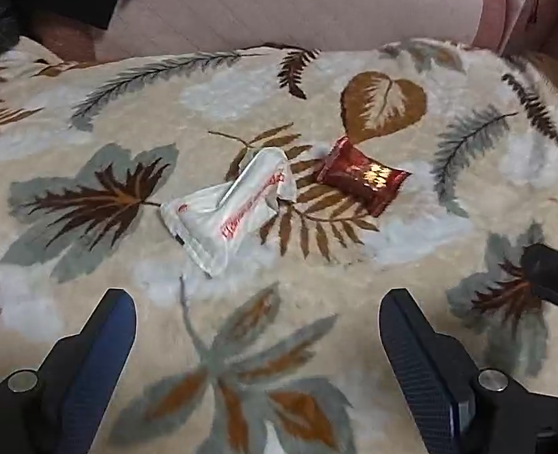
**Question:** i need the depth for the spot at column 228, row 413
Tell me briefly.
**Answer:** Somewhere near 0.24 m.

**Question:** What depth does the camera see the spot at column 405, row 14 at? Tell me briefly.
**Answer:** 0.57 m, roughly.

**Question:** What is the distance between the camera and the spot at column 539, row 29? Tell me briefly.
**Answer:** 0.67 m from the camera.

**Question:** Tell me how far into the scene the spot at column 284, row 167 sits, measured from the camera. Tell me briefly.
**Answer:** 0.33 m, roughly.

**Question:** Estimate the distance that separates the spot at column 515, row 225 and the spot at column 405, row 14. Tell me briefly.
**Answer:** Somewhere around 0.37 m.

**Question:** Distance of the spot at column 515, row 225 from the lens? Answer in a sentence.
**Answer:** I'd estimate 0.38 m.

